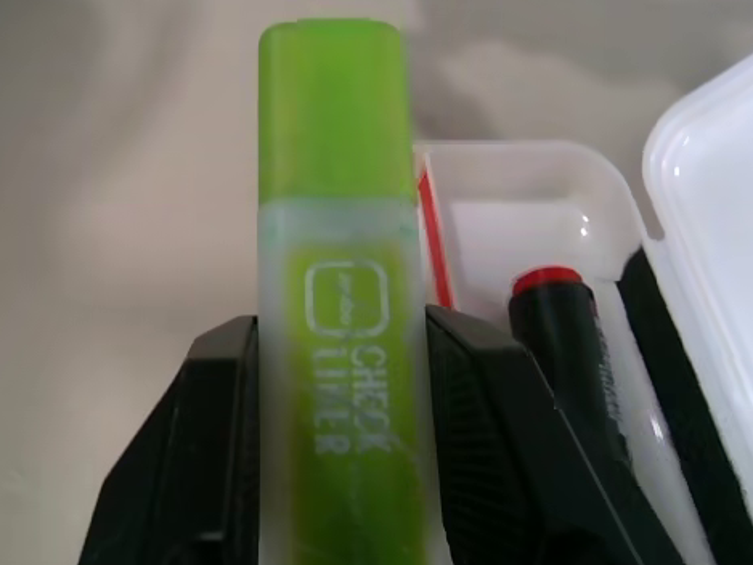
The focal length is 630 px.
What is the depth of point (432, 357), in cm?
8.6
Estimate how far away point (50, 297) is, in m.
0.158
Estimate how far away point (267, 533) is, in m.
0.080
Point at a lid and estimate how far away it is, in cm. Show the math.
Location: (334, 116)
Edge pixels: (259, 111), (409, 109)
Apparent size = √((409 - 259)² + (111 - 109)²) = 150 px
Real size ≈ 2.4 cm
Distance = focal length · real size / apparent size = 630 · 2.4 / 150 = 10.1 cm
